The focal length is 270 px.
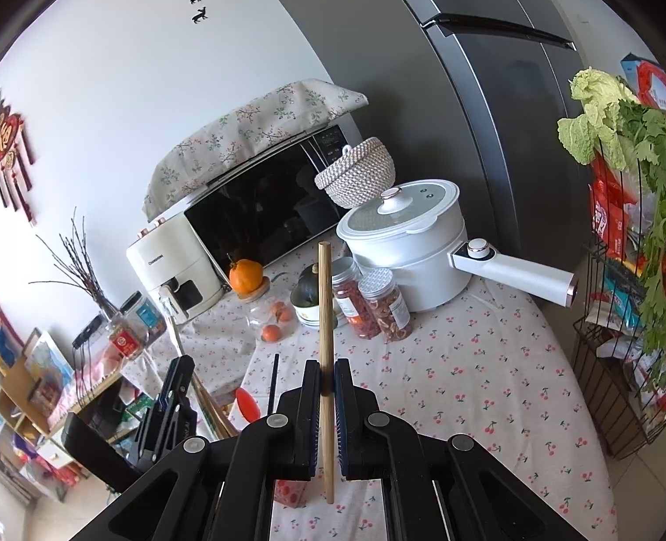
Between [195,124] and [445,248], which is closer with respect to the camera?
[445,248]

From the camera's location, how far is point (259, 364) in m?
0.55

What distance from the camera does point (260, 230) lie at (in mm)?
658

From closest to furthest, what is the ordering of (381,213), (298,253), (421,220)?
(421,220), (381,213), (298,253)

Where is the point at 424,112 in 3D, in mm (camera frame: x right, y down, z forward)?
(222, -390, 554)

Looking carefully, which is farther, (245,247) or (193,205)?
(245,247)

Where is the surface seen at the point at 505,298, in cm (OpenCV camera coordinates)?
(29.7, 4.1, 39.7)

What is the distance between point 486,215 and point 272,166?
1.724 feet

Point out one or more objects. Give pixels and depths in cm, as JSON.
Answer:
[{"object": "cherry-print tablecloth", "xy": [459, 385], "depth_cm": 31.8}, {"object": "long handle", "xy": [521, 274], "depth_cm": 29.6}, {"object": "red spoon", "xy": [248, 405], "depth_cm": 24.8}, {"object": "single wooden stick", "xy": [325, 324], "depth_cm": 12.6}, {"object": "woven basket", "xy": [358, 171], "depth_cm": 48.4}]

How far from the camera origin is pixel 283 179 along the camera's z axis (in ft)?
2.07

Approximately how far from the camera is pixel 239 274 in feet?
1.80

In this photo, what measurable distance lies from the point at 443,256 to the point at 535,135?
0.42 metres

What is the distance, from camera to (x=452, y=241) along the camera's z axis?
40.1cm

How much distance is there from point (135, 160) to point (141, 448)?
3.193 feet

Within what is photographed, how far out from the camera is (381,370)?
1.338ft

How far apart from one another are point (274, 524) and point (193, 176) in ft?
2.20

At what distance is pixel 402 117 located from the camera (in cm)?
64.3

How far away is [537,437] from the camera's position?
19.7cm
